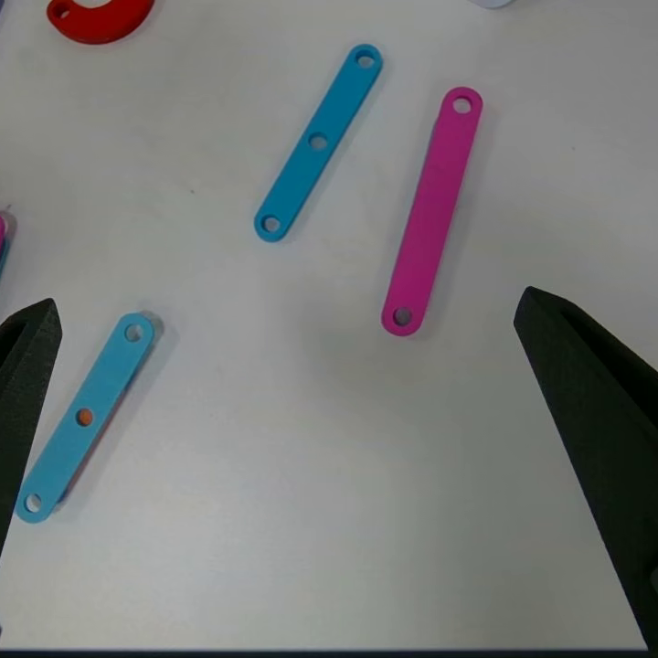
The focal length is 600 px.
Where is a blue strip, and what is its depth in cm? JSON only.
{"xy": [358, 74], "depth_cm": 31.4}
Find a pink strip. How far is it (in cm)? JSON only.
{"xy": [427, 229], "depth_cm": 29.7}
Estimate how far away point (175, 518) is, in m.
0.303
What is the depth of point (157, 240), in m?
0.324
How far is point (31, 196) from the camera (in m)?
0.336
